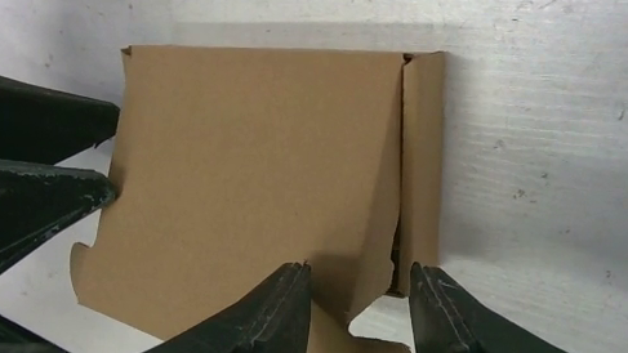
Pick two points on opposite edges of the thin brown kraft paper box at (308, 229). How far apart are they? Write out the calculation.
Real size ≈ 13.3 cm
Opposite edges: (99, 223), (437, 234)
Size in the image = √((437 - 99)² + (234 - 223)²) = 338 px
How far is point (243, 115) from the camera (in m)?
0.173
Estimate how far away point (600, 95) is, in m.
0.151
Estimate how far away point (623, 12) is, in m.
0.142
